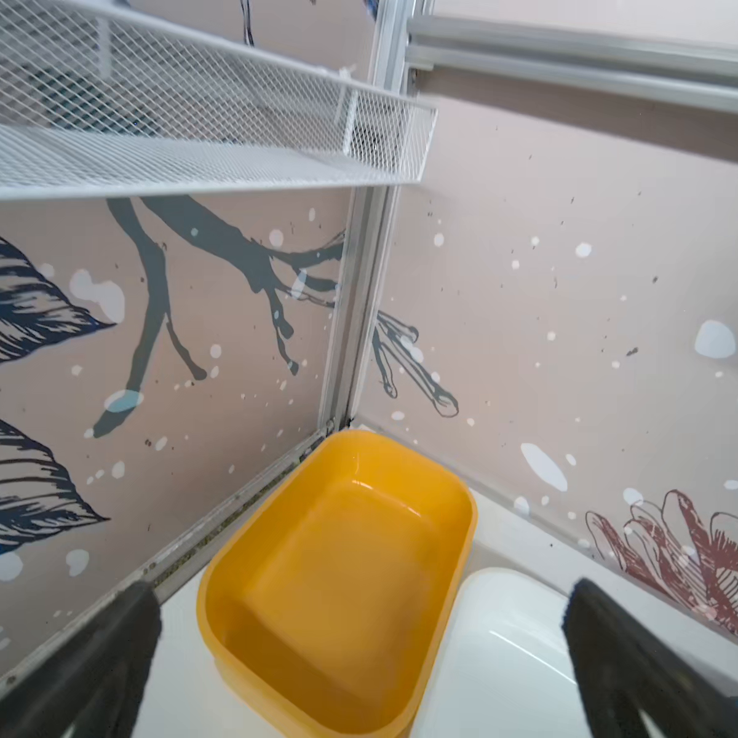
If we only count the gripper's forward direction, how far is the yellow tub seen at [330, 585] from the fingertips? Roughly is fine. ~187 mm.
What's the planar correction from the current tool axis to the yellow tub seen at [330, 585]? 22 mm to the left, 248 mm down.
